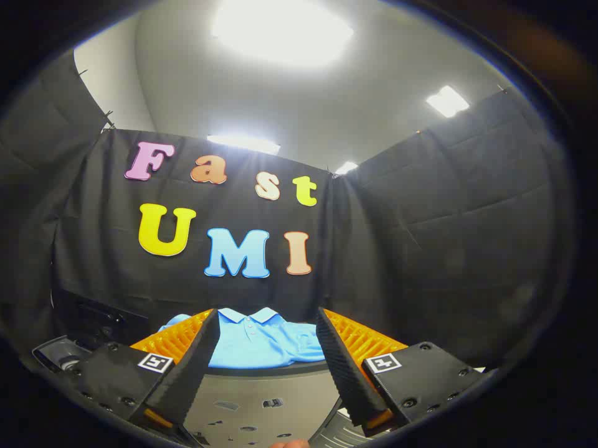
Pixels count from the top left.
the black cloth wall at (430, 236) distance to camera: 27.9 in
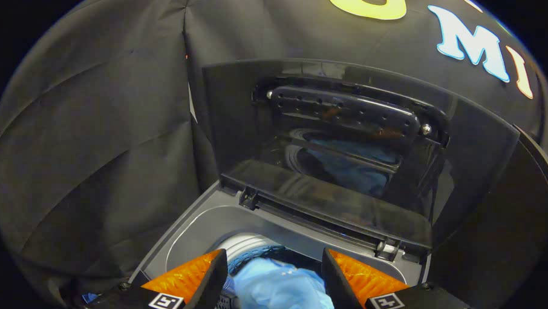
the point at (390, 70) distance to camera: 21.4 in
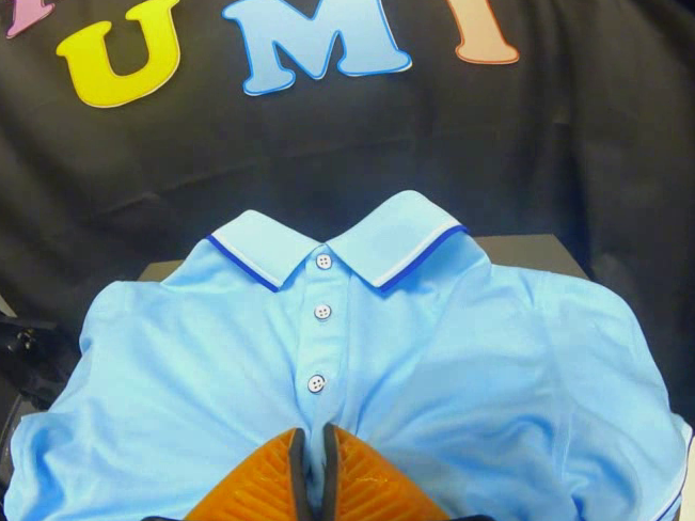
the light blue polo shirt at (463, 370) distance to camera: 5.9 in
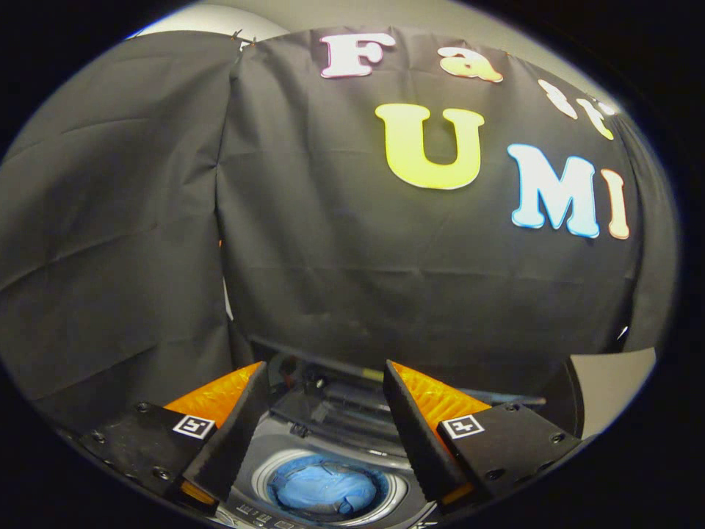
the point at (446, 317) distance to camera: 28.7 in
